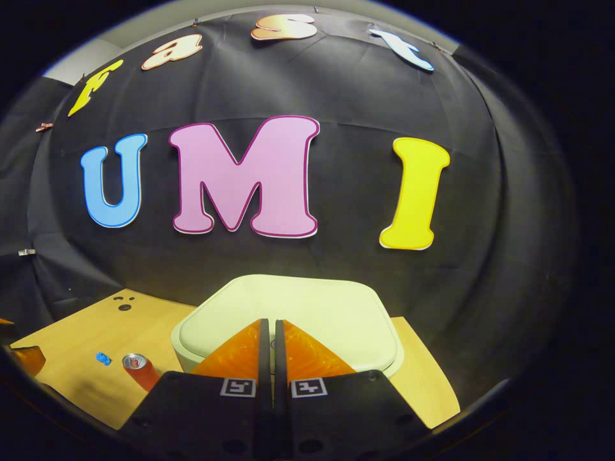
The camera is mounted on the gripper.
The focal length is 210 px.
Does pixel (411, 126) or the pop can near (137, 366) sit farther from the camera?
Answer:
Pixel (411, 126).
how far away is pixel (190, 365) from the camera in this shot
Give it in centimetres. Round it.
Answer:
11 centimetres.
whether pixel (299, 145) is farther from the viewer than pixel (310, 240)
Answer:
No.
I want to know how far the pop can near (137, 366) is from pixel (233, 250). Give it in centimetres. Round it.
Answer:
37 centimetres.
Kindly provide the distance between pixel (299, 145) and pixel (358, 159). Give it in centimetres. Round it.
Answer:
12 centimetres.
